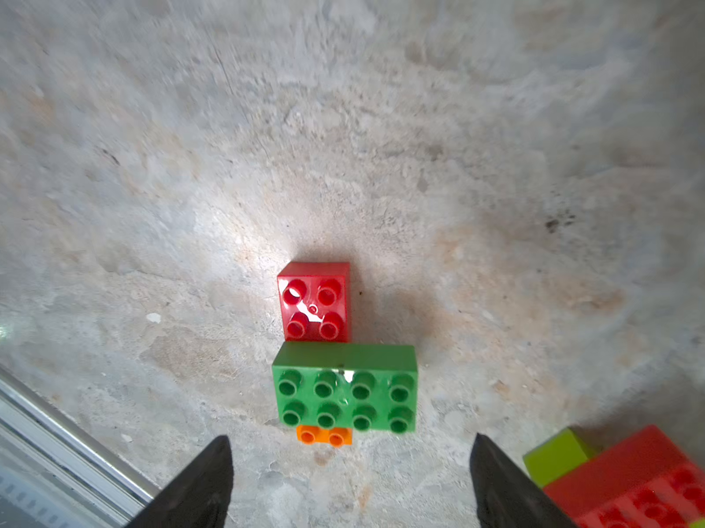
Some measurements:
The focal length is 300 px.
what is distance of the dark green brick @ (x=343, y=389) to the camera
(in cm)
12.7cm.
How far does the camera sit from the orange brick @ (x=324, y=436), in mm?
144mm.
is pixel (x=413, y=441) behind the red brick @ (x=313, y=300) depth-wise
Yes.
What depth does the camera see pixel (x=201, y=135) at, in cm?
14.1cm.
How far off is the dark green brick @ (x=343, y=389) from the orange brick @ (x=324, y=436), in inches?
1.4in.
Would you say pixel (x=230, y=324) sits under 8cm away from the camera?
No.
